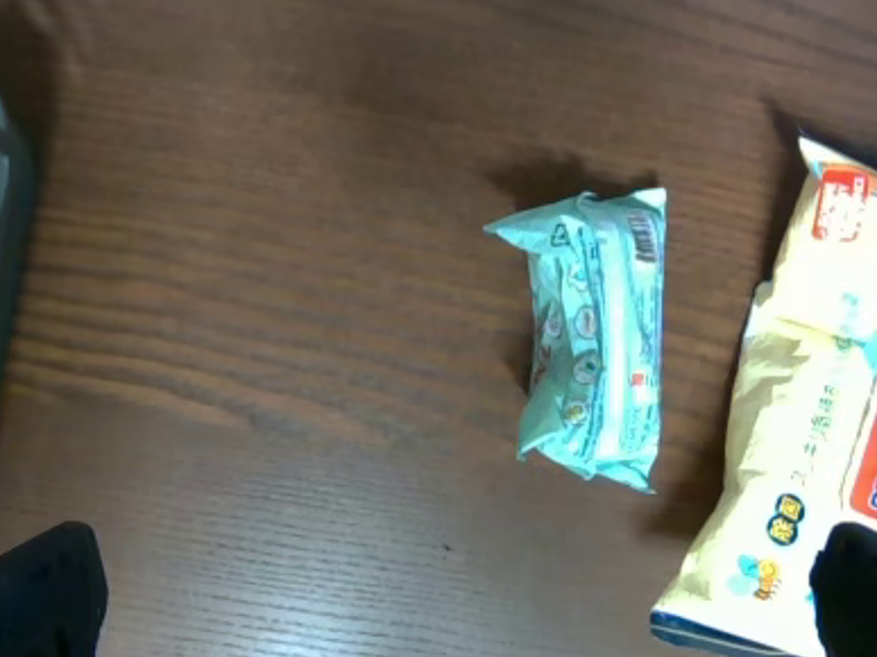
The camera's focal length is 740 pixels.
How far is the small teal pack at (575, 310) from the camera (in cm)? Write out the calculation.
Physical size ≈ 10.7 cm
Edges: (575, 198), (575, 472)
Size in the image = 472 - 198 = 274 px
Depth = focal length * physical size / size in the image = 740 * 10.7 / 274 = 28.9 cm
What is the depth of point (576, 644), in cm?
31.4
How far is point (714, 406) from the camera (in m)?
0.32
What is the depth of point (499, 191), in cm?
32.3
